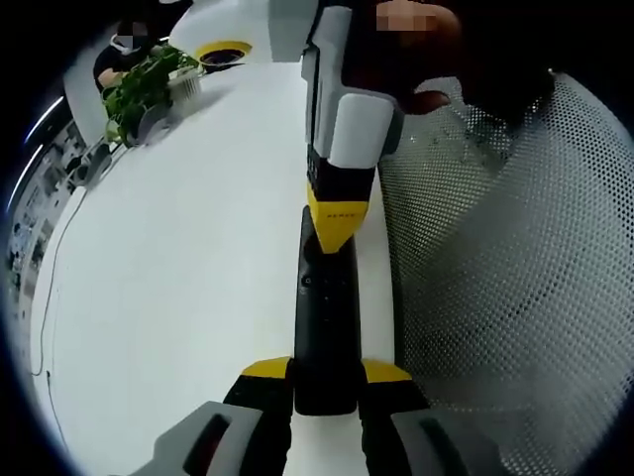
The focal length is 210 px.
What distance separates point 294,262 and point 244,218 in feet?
0.223

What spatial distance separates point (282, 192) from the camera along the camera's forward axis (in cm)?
19.3

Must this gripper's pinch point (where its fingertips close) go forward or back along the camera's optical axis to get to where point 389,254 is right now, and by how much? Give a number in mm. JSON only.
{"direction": "forward", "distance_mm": 32}

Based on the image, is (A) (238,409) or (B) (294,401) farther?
(B) (294,401)

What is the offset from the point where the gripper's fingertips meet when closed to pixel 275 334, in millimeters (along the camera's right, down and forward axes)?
(-32, 4, 7)

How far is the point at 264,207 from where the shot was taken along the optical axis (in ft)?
0.606

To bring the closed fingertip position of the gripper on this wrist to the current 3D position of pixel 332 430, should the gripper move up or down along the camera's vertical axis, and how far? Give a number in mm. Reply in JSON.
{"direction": "down", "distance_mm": 60}

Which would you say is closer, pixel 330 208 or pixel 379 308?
pixel 330 208

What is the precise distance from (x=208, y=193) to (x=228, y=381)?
7.37 inches

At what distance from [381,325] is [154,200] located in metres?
0.302

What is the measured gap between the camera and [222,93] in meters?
0.417

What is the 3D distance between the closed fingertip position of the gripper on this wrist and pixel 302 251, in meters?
0.058

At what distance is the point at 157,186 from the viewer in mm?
217

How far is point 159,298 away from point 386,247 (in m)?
0.202

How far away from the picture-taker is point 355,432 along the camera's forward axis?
9.5 centimetres

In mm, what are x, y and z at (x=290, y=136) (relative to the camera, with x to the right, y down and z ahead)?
(-49, -159, 249)

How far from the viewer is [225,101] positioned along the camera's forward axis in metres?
0.367

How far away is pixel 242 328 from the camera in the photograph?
0.435 feet

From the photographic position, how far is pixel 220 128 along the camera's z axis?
0.282 meters

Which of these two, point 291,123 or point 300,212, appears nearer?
point 300,212

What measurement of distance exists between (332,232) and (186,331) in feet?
0.443

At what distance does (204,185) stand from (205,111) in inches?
12.88

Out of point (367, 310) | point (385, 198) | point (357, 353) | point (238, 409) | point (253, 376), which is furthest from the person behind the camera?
point (385, 198)

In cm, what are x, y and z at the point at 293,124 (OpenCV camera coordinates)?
(-5.0, -19.3, 26.7)

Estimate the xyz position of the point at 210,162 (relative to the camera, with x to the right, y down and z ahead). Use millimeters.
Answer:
(-156, -123, 230)

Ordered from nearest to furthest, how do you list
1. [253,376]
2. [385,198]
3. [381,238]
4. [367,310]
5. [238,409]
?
1. [238,409]
2. [253,376]
3. [367,310]
4. [381,238]
5. [385,198]

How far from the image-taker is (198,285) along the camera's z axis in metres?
0.148
